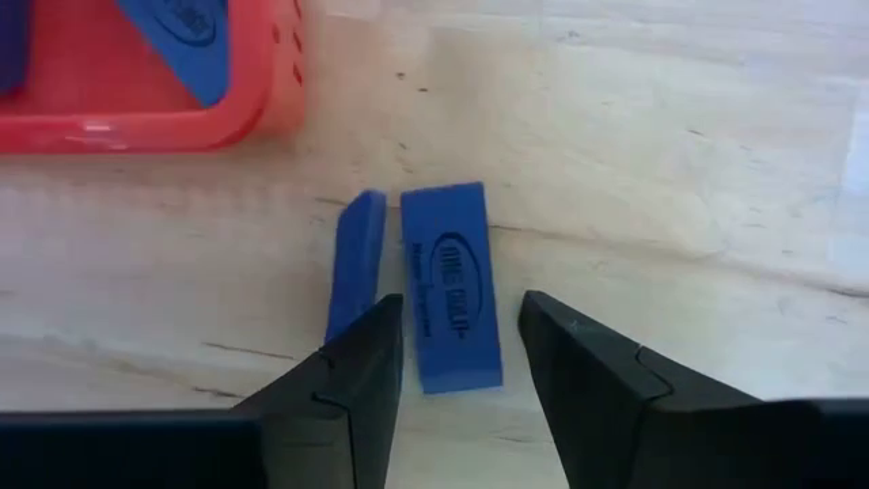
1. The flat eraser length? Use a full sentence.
At its longest, the flat eraser measures roughly 4.9 cm.
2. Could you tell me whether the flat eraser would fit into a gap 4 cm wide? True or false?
true
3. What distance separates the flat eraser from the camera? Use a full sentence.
The flat eraser has a depth from the camera of 10.4 cm.
